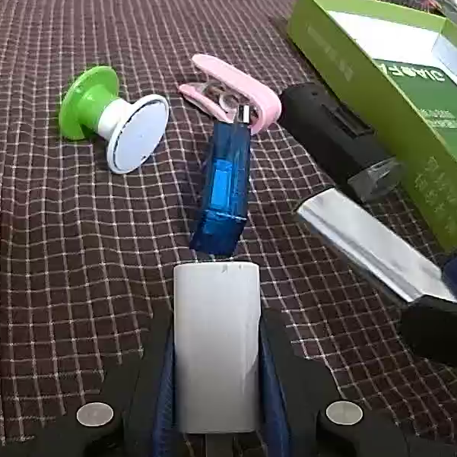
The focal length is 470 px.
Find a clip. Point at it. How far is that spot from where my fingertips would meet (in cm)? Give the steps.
Where the fingertips would meet: at (211, 324), depth ≈ 13.1 cm
Clip: at (223, 89), depth ≈ 21.4 cm
Ahead = object depth − fingertip depth = 21.4 − 13.1 = 8.3 cm
Right of the fingertips ≈ 0.6 cm
Down from the fingertips ≈ -8.7 cm
Straight-line distance = √(ahead² + right² + down²) = √(8.3² + 0.6² + (-8.7)²) = 12.0 cm
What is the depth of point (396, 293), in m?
0.13
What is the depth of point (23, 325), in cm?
13.1
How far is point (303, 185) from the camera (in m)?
0.20
